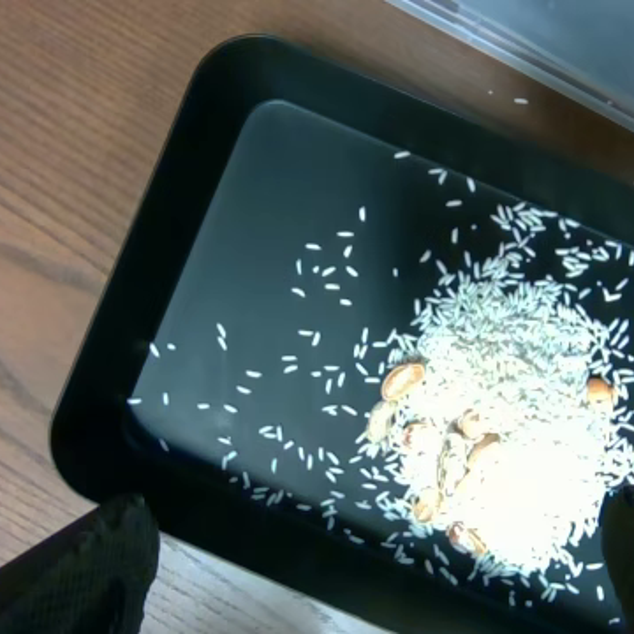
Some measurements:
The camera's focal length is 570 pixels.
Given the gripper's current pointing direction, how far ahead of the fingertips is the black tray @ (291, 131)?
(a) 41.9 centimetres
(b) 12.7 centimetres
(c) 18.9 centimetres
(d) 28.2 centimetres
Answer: c
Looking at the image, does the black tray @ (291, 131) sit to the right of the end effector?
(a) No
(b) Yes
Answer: a
